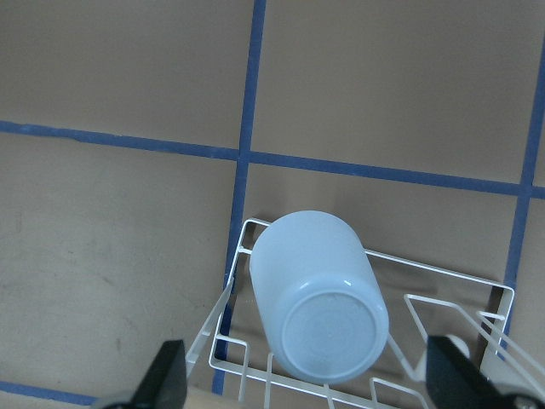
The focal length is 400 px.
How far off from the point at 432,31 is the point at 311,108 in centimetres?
11.5

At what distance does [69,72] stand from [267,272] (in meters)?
0.27

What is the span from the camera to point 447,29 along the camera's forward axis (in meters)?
0.32

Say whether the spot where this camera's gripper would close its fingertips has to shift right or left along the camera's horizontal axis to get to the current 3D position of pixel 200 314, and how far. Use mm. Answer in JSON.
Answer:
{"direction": "left", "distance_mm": 77}

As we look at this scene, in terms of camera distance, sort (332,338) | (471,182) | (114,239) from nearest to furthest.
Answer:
1. (332,338)
2. (471,182)
3. (114,239)

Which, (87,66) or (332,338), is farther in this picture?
(87,66)

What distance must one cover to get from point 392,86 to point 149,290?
27.1cm

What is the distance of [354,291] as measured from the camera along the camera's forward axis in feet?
0.58

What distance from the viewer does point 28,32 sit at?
0.34 m

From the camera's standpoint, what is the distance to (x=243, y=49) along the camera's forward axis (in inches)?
13.03

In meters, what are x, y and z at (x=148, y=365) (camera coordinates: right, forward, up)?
(-0.113, 0.356, -0.144)

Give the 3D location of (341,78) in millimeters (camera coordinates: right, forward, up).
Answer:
(56, 328, 104)

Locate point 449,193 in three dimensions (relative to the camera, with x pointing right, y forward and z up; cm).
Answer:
(14.5, 32.9, 0.9)

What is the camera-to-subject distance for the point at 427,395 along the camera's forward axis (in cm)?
34.0

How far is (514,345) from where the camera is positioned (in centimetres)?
33.1

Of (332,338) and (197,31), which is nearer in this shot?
(332,338)

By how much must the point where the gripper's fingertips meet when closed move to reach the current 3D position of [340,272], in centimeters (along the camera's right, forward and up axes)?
(1.8, 2.1, 2.7)

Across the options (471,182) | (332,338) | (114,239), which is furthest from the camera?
(114,239)

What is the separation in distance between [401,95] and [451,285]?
0.542 ft

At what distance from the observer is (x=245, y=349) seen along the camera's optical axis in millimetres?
348

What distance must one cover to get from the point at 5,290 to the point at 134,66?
0.765ft

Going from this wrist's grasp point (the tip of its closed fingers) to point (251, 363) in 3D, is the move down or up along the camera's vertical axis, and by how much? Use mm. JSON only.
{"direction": "down", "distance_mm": 82}

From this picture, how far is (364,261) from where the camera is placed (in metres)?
0.20

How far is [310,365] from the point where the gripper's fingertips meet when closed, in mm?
28

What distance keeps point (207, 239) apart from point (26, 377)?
215 mm

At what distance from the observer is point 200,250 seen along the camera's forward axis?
345mm
